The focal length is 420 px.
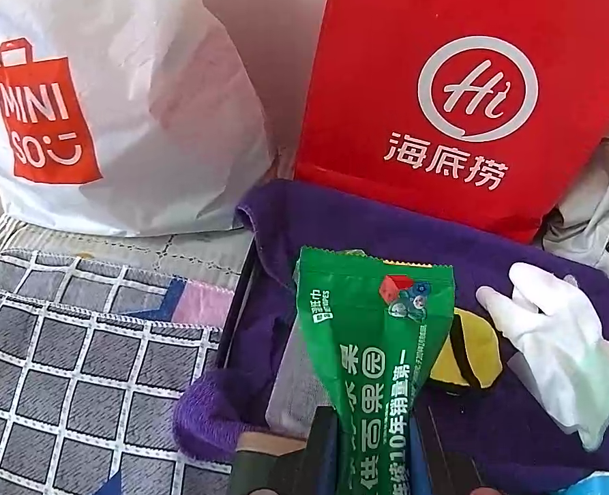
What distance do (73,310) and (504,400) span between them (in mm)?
322

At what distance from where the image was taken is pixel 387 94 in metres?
0.277

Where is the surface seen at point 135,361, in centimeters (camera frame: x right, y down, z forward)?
(-11.5, 7.1, 25.6)

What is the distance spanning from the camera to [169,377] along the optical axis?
9.83 inches

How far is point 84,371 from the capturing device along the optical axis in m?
0.245

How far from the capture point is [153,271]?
0.303m

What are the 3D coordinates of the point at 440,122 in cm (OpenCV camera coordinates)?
(9.4, -9.3, 28.4)

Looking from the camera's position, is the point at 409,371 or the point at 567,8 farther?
the point at 567,8

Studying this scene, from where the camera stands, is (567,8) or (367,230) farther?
(367,230)

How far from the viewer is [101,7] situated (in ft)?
0.550

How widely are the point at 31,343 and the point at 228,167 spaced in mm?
192

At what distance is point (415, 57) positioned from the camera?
0.252 metres

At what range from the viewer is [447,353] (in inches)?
10.09

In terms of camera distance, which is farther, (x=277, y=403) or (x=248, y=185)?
(x=248, y=185)

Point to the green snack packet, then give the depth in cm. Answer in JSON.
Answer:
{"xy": [378, 377], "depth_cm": 11.2}

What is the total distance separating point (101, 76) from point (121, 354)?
0.572 ft

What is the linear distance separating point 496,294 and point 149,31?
0.932ft

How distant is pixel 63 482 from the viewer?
19.3 centimetres
